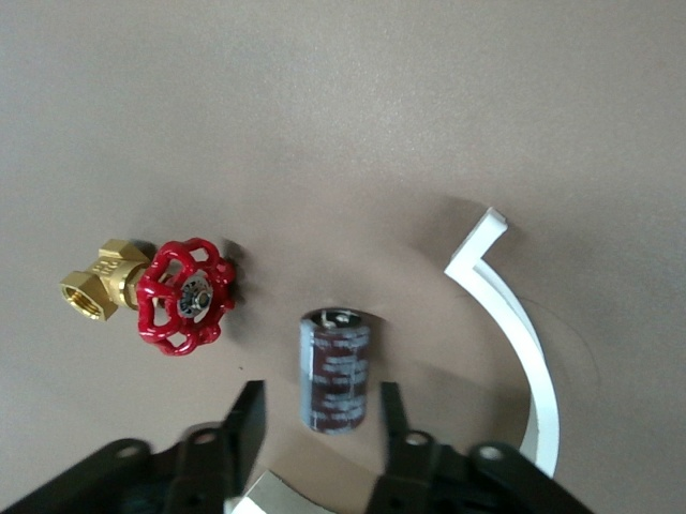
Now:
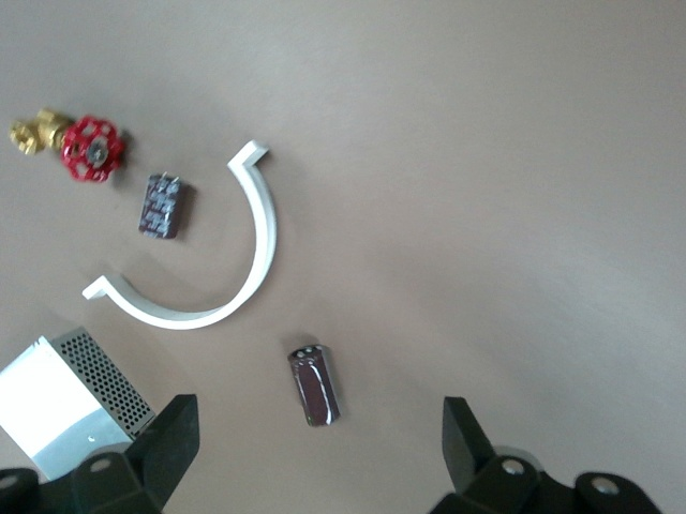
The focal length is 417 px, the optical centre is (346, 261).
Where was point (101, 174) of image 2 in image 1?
[209, 330]
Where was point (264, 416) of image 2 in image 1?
out of view
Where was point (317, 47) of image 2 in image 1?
out of view
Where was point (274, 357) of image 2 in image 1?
out of view
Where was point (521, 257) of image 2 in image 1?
out of view
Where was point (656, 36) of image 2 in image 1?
out of view
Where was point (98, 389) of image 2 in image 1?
out of view
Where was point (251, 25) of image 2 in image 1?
out of view
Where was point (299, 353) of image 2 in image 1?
out of view
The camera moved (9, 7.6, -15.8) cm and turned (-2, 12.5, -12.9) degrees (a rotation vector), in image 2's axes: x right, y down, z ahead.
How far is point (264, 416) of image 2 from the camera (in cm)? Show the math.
In image 1: out of view, so can't triangulate
Estimated depth ≈ 37.4 cm
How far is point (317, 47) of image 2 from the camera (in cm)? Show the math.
In image 1: out of view, so can't triangulate
Estimated depth ≈ 30.9 cm
